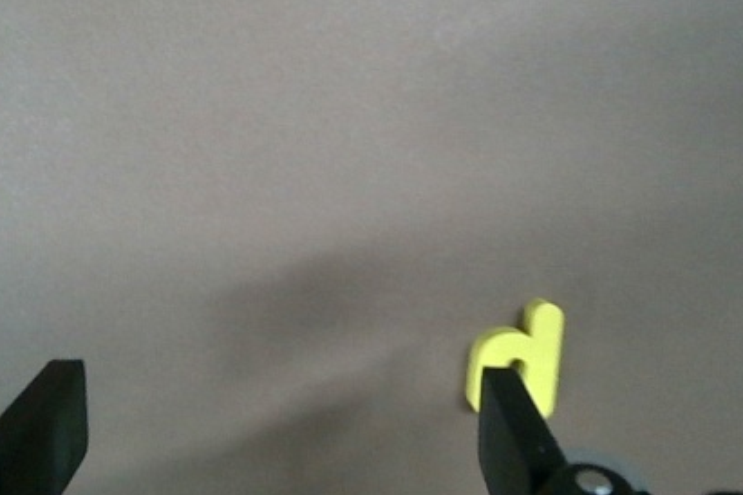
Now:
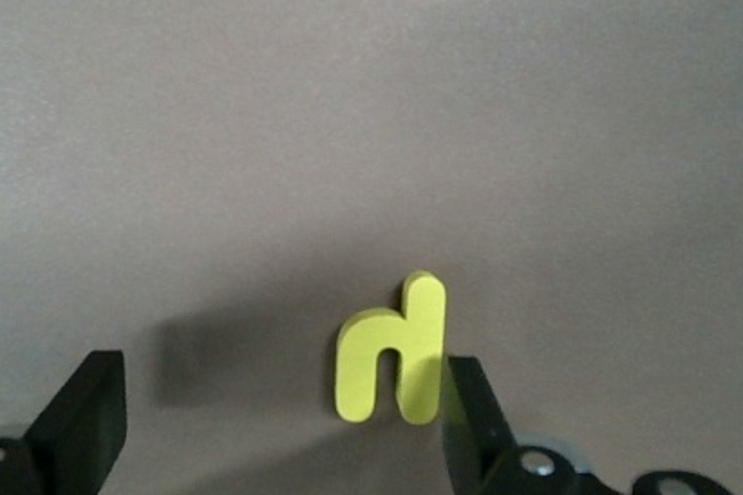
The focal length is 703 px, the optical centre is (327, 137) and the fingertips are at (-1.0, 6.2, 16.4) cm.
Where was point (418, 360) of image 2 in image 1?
[539, 369]
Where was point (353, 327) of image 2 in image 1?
[490, 341]
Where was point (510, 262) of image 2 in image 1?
[611, 294]
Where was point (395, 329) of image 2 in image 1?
[522, 344]
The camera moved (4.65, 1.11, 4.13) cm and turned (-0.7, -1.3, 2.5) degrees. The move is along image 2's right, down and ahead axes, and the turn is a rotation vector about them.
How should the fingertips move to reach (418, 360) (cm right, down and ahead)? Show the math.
Same point in image 1: (539, 369)
Lens distortion: small
Corrected for the turn = (539, 369) rotated by (0.7, 1.3, -2.5) degrees = (565, 351)
Parallax in x = 565 - 418 = 147 px
Pixels from centre = 565 - 327 = 238 px
Depth = (focal length * move right - pixels from centre * move ahead) / parallax = (703 * 4.65 - 238 * 4.13) / 147 = (3268.95 - 982.94) / 147 = 2286.01 / 147 = 15.6 cm
Right of the camera = (x - centre x) * depth / focal length = (418 - 327) * 15.6 / 703 = 2.0 cm
Down from the camera = (y - centre y) * depth / focal length = (360 - 137) * 15.6 / 703 = 4.9 cm
From the fingertips = (right, down, depth) - fingertips = (2.0, 4.9, 15.6) - (-1.0, 6.2, 16.4) = (3.0, -1.3, -0.8) cm
Would closing now pinch that exact spot? maybe
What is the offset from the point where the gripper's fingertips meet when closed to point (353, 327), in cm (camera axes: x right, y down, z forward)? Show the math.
Same point in image 1: (490, 341)
Lens distortion: small
Corrected for the turn = (490, 341) rotated by (0.7, 1.3, -2.5) degrees = (515, 325)
Parallax in x = 515 - 353 = 162 px
Pixels from centre = 515 - 327 = 188 px
Depth = (focal length * move right - pixels from centre * move ahead) / parallax = (703 * 4.65 - 188 * 4.13) / 162 = (3268.95 - 776.44) / 162 = 2492.51 / 162 = 15.4 cm
Right of the camera = (x - centre x) * depth / focal length = (353 - 327) * 15.4 / 703 = 0.6 cm
Down from the camera = (y - centre y) * depth / focal length = (327 - 137) * 15.4 / 703 = 4.2 cm
From the fingertips = (right, down, depth) - fingertips = (0.6, 4.2, 15.4) - (-1.0, 6.2, 16.4) = (1.6, -2.0, -1.0) cm
Would closing now pinch that exact spot? no
